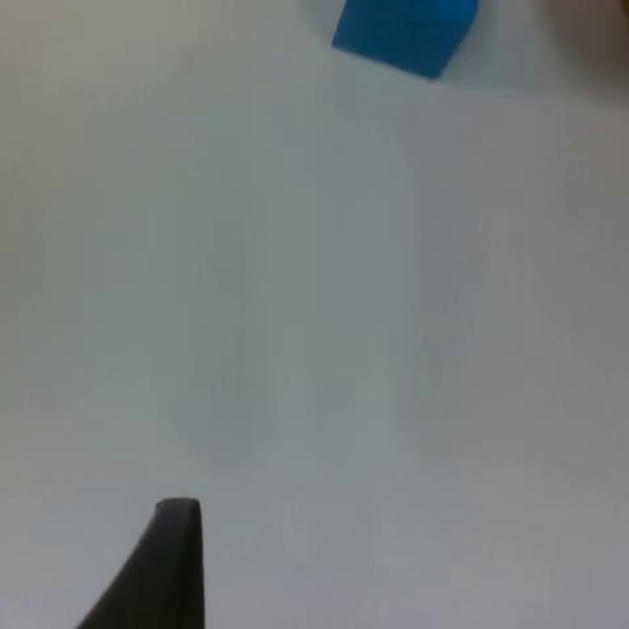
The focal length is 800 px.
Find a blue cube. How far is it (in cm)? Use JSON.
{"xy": [405, 34], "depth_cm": 33.3}
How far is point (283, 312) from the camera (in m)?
0.336
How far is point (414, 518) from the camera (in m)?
0.322
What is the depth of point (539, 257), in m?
0.343
